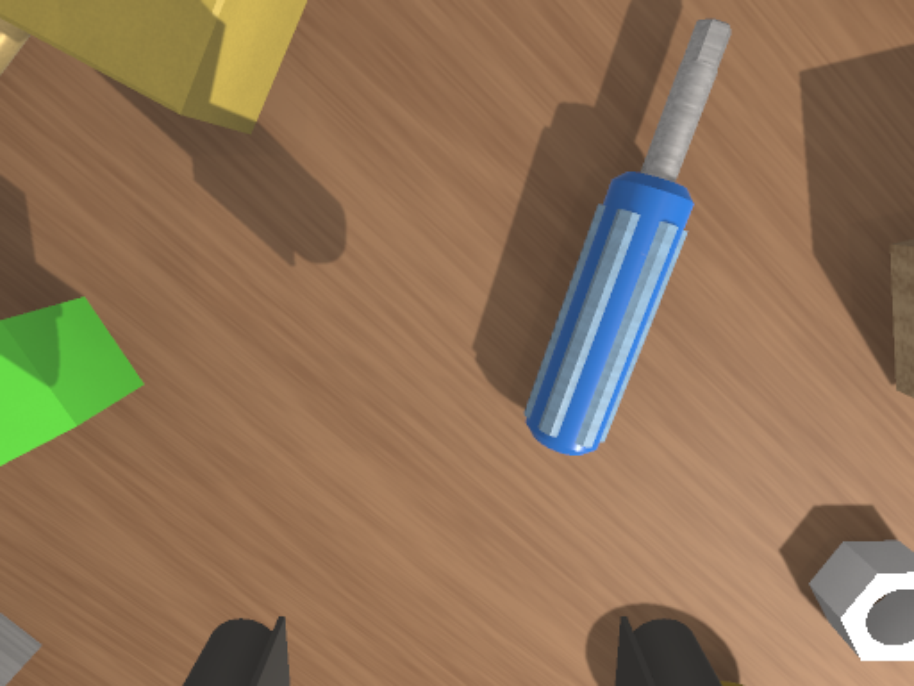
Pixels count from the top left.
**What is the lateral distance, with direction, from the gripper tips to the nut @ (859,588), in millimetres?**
126 mm to the right

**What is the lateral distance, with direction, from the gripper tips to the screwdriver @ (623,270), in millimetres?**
44 mm to the right

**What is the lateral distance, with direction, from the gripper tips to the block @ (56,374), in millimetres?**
101 mm to the left

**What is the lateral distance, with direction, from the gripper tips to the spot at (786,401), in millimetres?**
104 mm to the right

